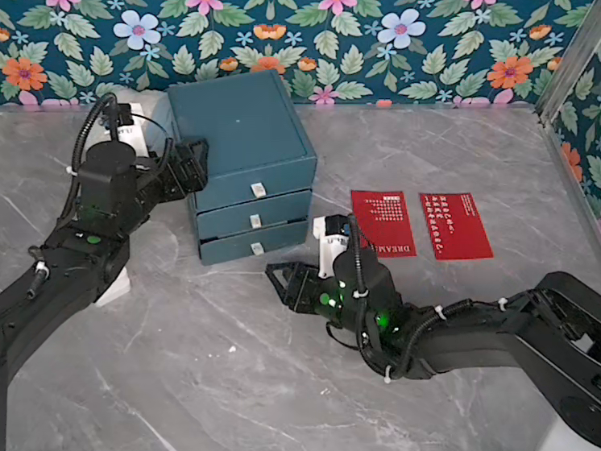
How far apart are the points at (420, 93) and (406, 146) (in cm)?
15.0
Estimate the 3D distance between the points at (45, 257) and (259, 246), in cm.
43.6
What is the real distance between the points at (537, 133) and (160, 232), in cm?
78.1
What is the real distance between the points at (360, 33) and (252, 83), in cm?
29.5
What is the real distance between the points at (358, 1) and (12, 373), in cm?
85.1
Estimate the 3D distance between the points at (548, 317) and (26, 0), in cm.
94.3
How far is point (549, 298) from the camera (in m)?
0.545
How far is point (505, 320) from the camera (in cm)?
54.3
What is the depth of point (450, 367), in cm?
63.5
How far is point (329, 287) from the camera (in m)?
0.807
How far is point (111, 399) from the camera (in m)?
0.863
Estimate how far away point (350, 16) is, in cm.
109.8
